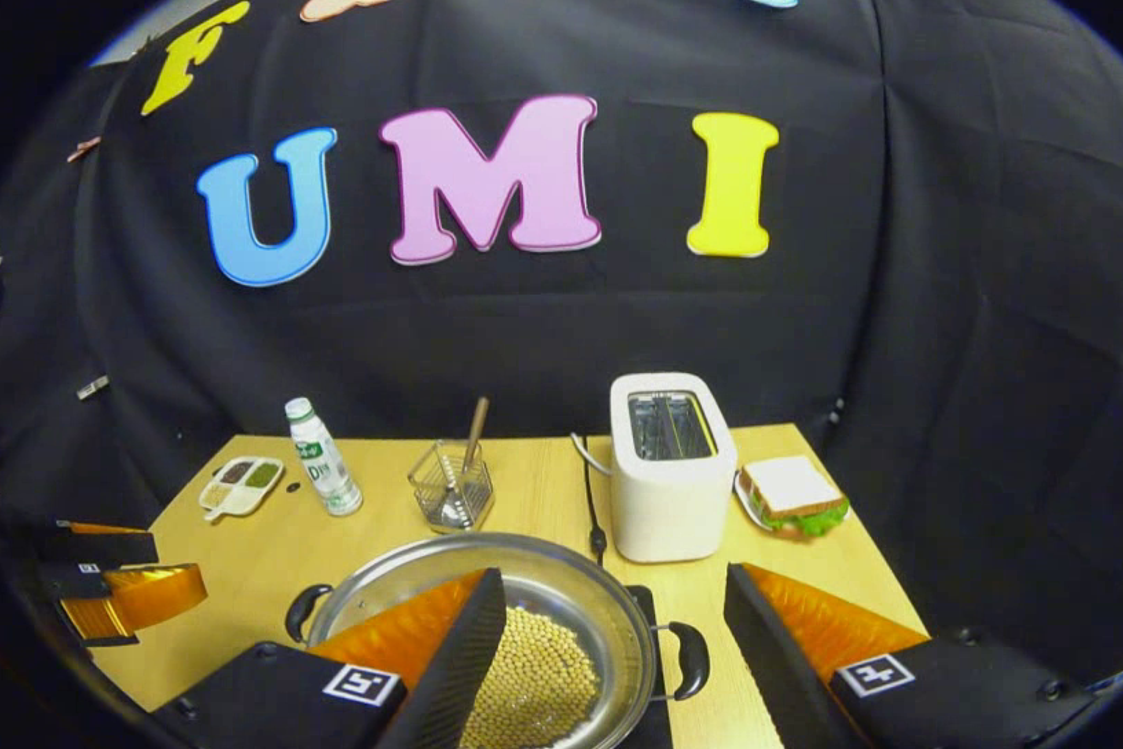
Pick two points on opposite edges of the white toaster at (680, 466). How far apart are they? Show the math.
Real span ≈ 12.5 cm
Edge pixels: (612, 468), (736, 465)
Span in pixels = √((736 - 612)² + (468 - 465)²) = 124 px
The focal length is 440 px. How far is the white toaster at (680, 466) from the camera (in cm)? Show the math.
Distance from the camera = focal length · real span / span in pixels = 440 · 12.5 / 124 = 44.4 cm
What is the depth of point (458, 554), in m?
0.367
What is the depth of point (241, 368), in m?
0.707
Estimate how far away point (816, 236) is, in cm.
80.1
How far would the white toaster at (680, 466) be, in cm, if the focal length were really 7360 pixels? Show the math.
Distance from the camera = focal length · real span / span in pixels = 7360 · 12.5 / 124 = 741.9 cm
